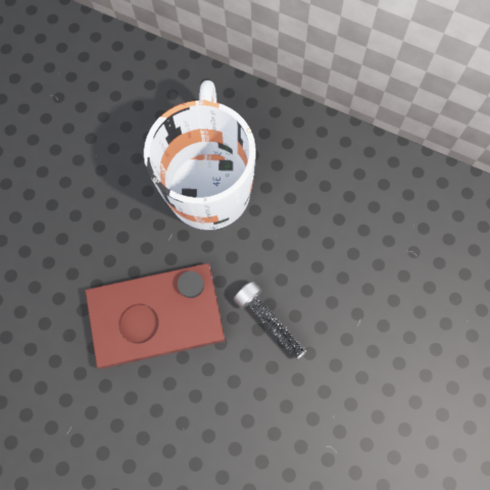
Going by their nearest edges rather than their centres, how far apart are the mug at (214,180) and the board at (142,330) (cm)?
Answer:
~3 cm
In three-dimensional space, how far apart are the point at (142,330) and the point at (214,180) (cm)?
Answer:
~14 cm
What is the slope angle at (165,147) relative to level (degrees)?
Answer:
~87 degrees
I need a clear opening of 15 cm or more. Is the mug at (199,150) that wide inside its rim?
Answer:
No
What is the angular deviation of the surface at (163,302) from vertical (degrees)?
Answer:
~90 degrees
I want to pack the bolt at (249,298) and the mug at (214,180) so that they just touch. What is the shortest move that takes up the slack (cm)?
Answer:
~5 cm
